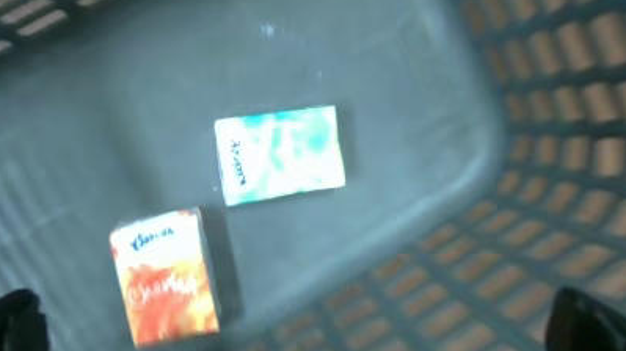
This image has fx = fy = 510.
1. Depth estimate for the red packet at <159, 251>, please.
About 303 mm
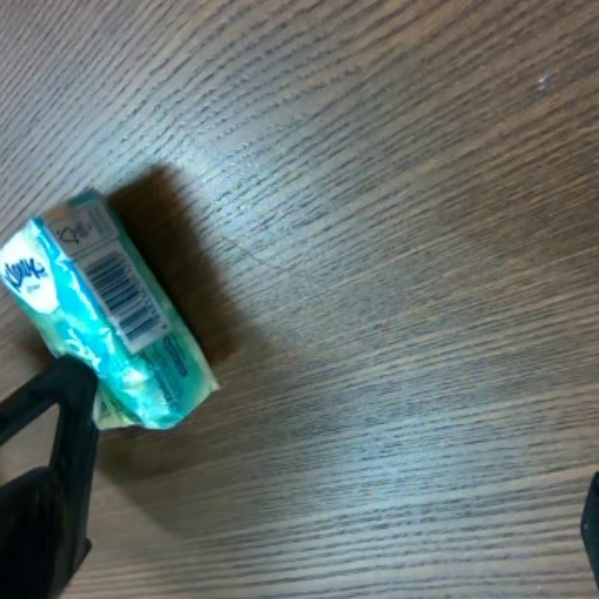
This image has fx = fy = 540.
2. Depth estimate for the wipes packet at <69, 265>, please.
About 149 mm
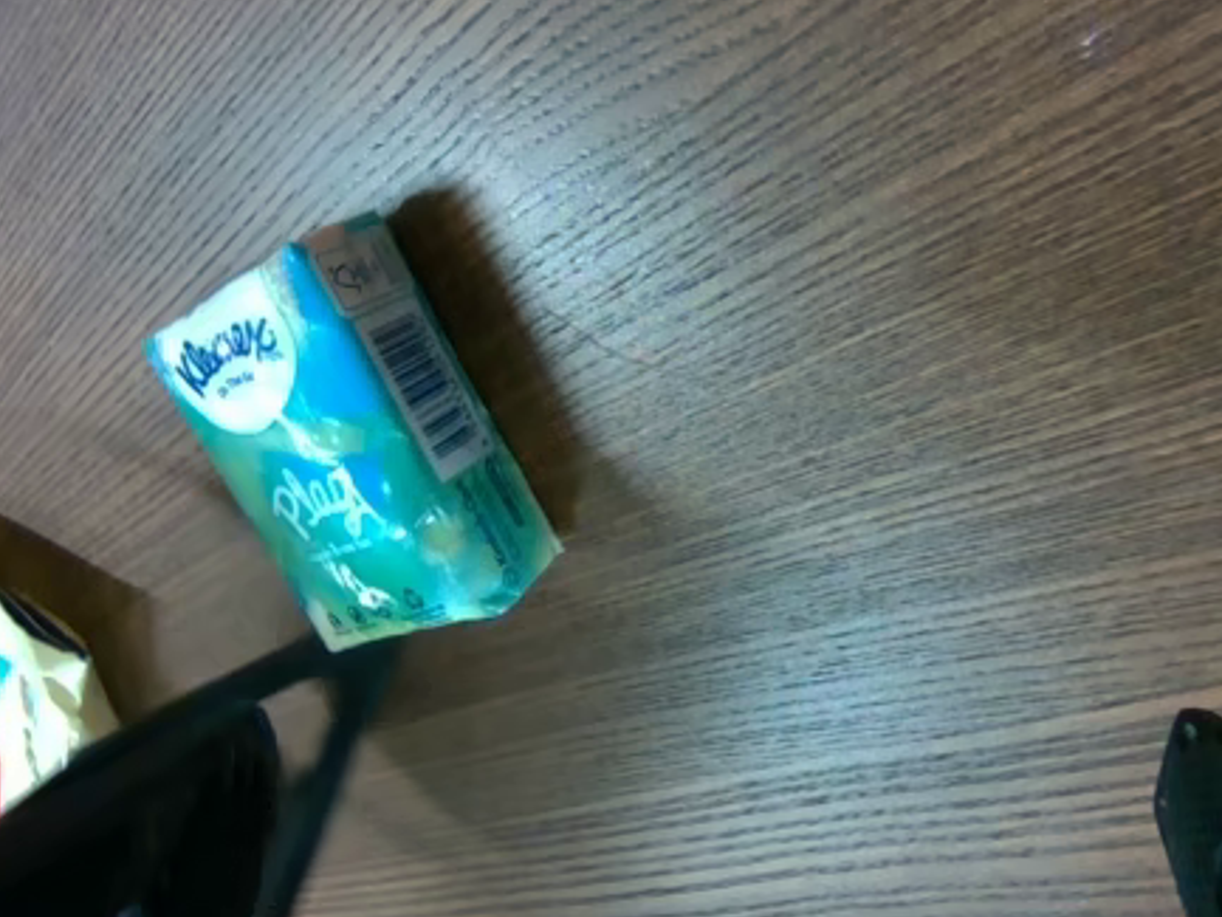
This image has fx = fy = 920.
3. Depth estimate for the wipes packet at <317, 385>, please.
About 153 mm
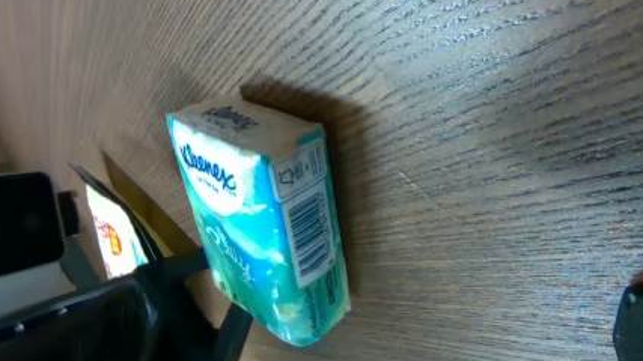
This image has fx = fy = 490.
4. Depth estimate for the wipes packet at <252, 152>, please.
About 123 mm
